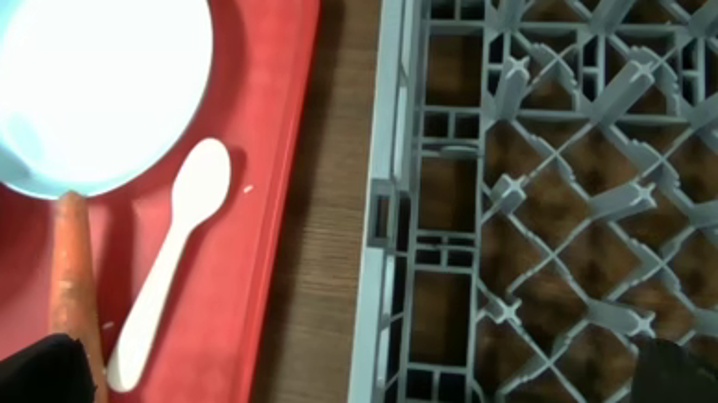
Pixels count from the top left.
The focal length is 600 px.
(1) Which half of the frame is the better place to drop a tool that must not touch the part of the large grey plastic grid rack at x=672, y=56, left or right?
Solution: left
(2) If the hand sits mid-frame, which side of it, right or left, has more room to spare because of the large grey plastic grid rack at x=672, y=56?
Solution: left
